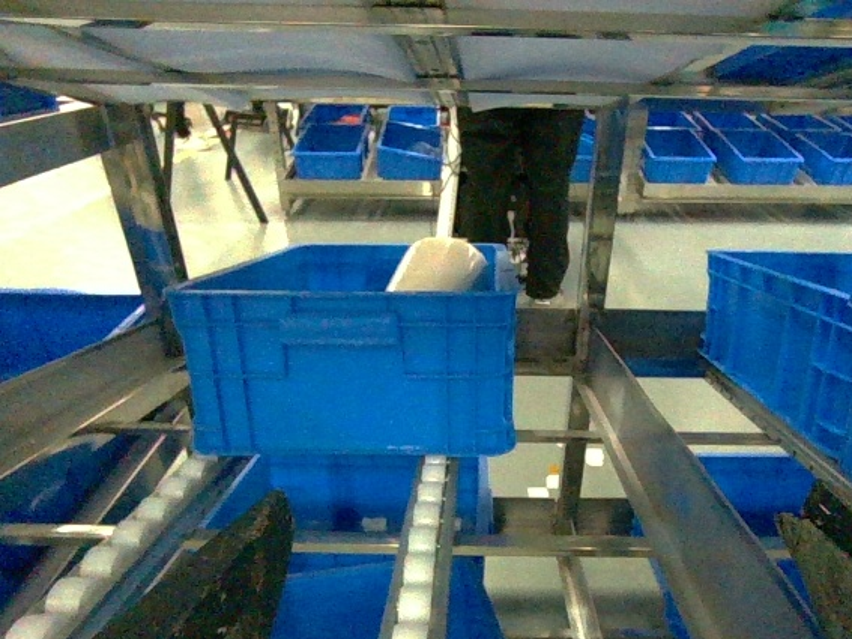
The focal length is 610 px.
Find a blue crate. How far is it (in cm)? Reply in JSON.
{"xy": [311, 361], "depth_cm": 55.2}
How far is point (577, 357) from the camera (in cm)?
96.3
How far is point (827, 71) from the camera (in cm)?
62.7
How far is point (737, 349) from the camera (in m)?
0.831
